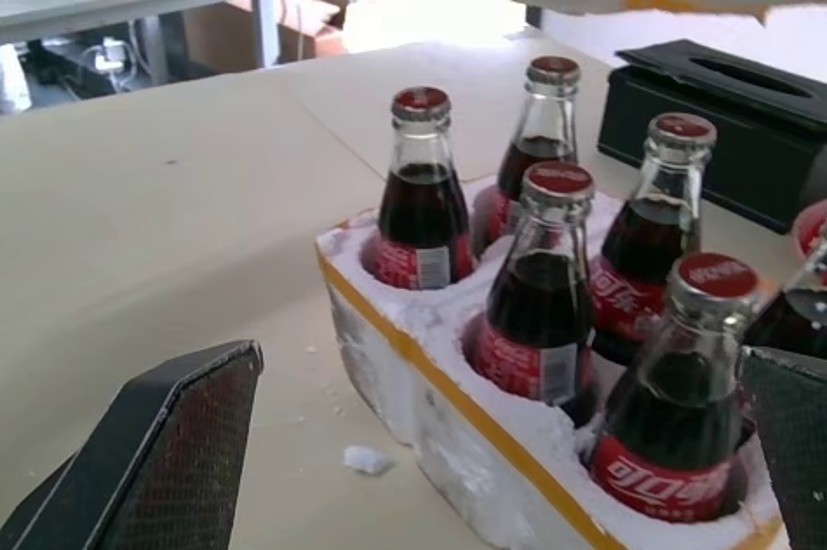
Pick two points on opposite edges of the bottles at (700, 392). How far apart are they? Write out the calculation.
Real size ≈ 9.5 cm
Edge pixels: (647, 514), (754, 272)
Size in the image = sqrt((754 - 647)^2 + (514 - 272)^2) = 265 px
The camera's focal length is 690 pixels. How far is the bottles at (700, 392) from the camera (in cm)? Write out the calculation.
Distance = focal length * real size / size in the image = 690 * 9.5 / 265 = 24.7 cm
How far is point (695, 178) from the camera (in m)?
0.30
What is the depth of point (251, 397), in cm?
9.9
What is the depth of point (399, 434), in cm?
37.3
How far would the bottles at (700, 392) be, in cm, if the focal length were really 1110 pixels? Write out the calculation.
Distance = focal length * real size / size in the image = 1110 * 9.5 / 265 = 39.8 cm
